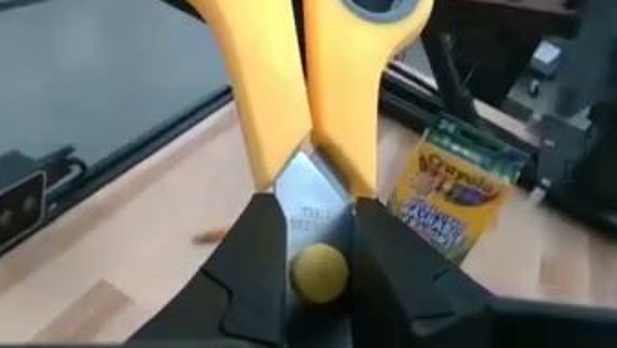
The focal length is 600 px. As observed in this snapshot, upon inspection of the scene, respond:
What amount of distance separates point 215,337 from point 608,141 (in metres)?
0.647

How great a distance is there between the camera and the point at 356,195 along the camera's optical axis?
0.111m

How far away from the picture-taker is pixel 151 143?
1.657 feet

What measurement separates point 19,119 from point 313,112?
1.913 meters

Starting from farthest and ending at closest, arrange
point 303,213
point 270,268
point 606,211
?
point 606,211 → point 303,213 → point 270,268

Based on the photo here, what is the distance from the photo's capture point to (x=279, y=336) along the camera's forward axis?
0.209ft

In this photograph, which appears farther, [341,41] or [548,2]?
[548,2]

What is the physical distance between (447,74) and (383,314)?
0.642 meters

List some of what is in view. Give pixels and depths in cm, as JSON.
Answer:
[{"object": "scissors", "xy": [270, 10], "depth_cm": 11.2}]

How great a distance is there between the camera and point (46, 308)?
0.335m

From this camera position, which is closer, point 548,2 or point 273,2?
point 273,2

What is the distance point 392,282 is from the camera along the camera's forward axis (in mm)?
74

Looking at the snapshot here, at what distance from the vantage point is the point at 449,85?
68.5cm

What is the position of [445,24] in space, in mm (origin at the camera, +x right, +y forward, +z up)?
(61, 274, 68)

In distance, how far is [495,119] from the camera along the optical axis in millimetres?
817

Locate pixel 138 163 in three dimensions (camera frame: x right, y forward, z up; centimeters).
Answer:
(-14.1, 47.8, 0.8)

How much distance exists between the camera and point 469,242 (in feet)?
1.596

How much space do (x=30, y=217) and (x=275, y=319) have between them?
33.5 cm
